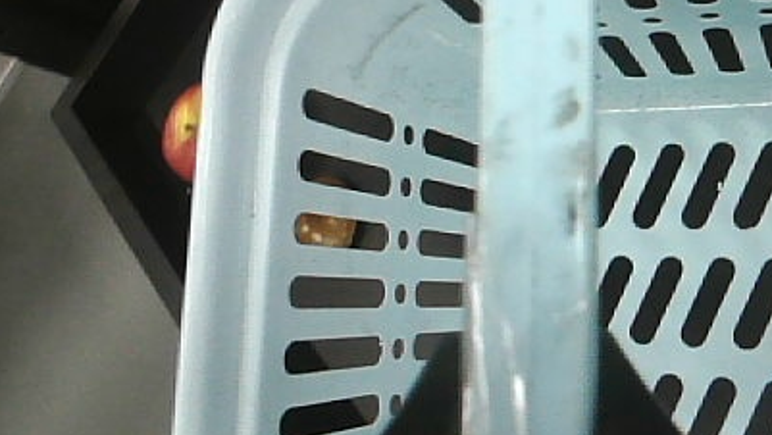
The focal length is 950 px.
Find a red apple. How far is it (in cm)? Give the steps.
Pixel: (181, 127)
Endpoints: (176, 172), (185, 92)
Span in the image = √((185 - 176)² + (172 - 92)²) = 81 px
Actual span ≈ 6.8 cm
Distance = focal length × actual span / span in the image = 950 × 6.8 / 81 = 79.8 cm
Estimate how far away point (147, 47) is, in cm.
94.1
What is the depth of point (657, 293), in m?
0.341
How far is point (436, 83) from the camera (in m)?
0.303
